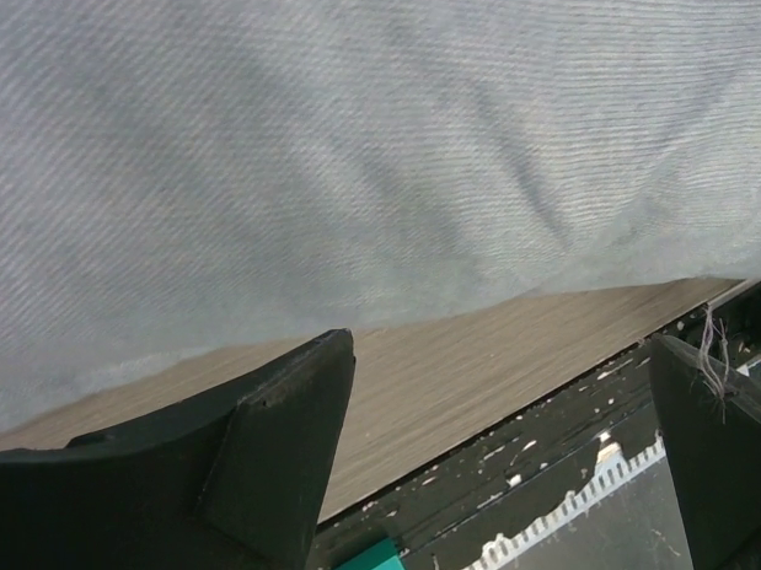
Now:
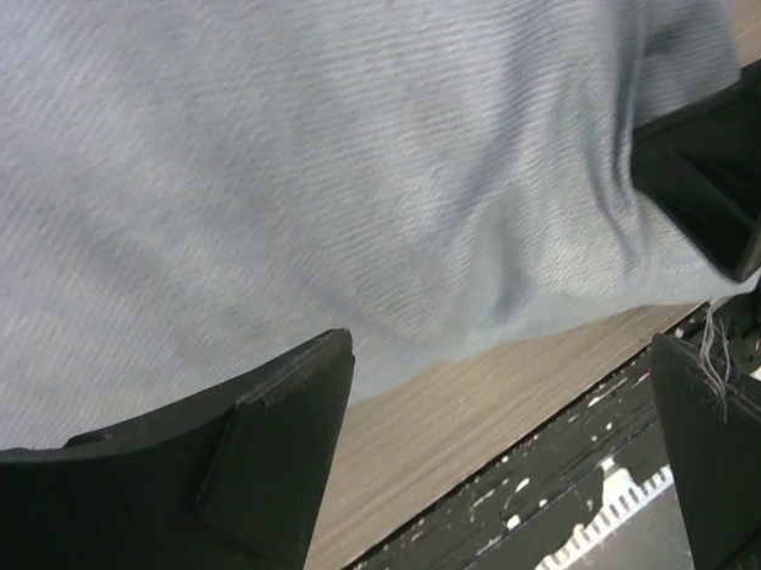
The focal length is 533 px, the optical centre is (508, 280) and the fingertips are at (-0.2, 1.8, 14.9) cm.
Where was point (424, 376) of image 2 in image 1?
[468, 323]
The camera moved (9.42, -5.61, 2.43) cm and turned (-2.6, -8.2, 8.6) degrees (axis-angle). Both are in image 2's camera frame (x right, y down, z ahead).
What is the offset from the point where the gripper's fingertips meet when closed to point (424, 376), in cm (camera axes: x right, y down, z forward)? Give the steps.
Match in image 1: (468, 323)
Lens distortion: small
Corrected for the turn = (468, 323) rotated by (2.6, 8.2, -8.6) degrees = (549, 299)
Disparity in x = 549 - 424 = 125 px
Pixels from centre = 549 - 508 = 41 px
Depth = (focal length * move right - pixels from centre * move ahead) / disparity = (533 * 9.42 - 41 * 2.43) / 125 = (5020.86 - 99.63) / 125 = 4921.23 / 125 = 39.4 cm
Right of the camera = (x - centre x) * depth / focal length = (424 - 508) * 39.4 / 533 = -6.2 cm
Down from the camera = (y - centre y) * depth / focal length = (376 - 280) * 39.4 / 533 = 7.1 cm
Offset = (right, down, depth) - fingertips = (-6.2, 7.1, 39.4) - (-0.2, 1.8, 14.9) = (-6.0, 5.3, 24.5) cm
Would closing now pinch that exact spot? no
